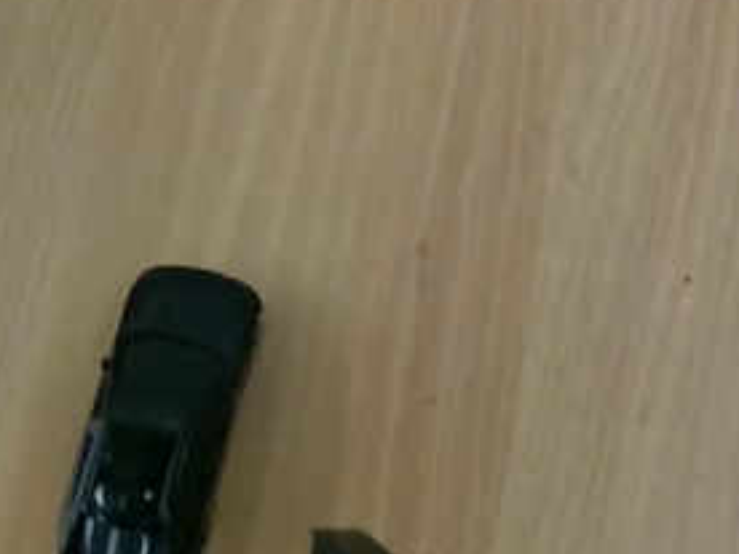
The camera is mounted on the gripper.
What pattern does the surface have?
Streaky wood grain
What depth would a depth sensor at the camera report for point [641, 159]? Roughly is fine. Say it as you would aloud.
Nine inches.
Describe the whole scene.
A black toy car sits at the lower left on a light brown surface with a wood-grain look. A dark tip of something pokes in at the bottom edge, and a tiny dark speck is visible on the right. The rest of the surface is empty.
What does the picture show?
It shows a black toy car on a light wood-grain surface, seen from above.
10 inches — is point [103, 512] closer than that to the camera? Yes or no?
Yes.
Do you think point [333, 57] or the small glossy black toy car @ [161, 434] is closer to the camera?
The small glossy black toy car @ [161, 434].
